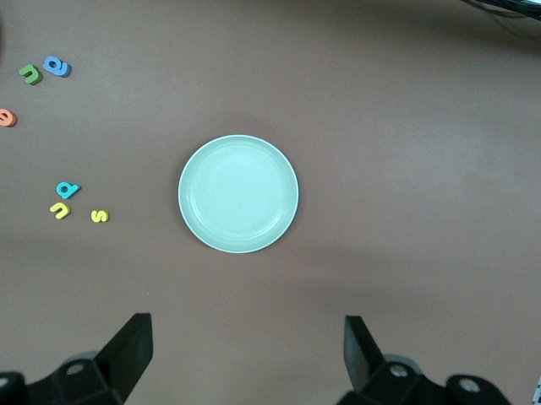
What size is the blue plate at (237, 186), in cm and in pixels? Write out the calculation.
Physical size ~ 19.8 cm
Opposite edges: (178, 194), (297, 194)
Size in the image = 297 - 178 = 119 px
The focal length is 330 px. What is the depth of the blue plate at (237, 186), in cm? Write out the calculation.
Depth = focal length * physical size / size in the image = 330 * 19.8 / 119 = 54.9 cm
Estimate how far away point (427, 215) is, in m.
0.604
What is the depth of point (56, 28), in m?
0.504
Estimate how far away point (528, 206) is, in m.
0.621
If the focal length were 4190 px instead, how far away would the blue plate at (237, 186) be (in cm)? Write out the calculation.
Depth = focal length * physical size / size in the image = 4190 * 19.8 / 119 = 697.2 cm
